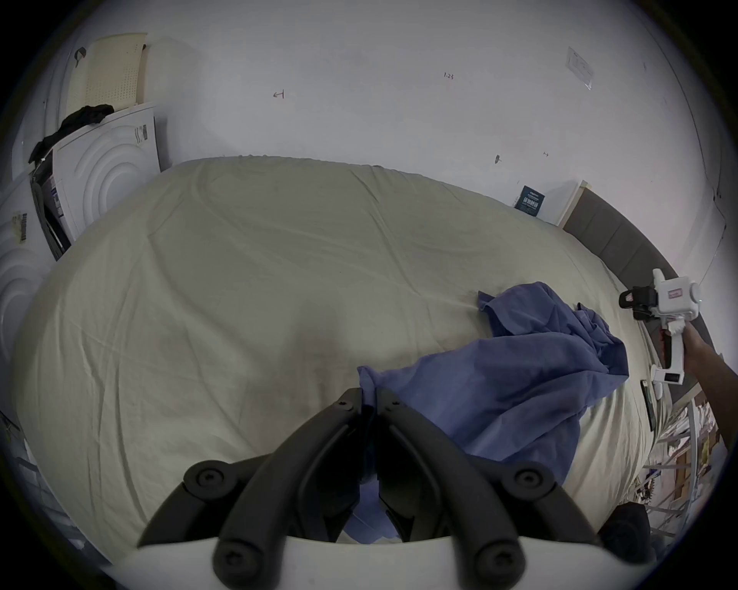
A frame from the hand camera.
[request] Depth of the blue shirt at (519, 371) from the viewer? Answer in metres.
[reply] About 0.196 m.
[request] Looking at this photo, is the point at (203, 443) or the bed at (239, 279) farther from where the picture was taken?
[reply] The bed at (239, 279).
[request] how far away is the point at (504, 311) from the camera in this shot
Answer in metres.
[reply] About 0.264 m.
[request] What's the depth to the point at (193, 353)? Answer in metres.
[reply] About 0.166 m.
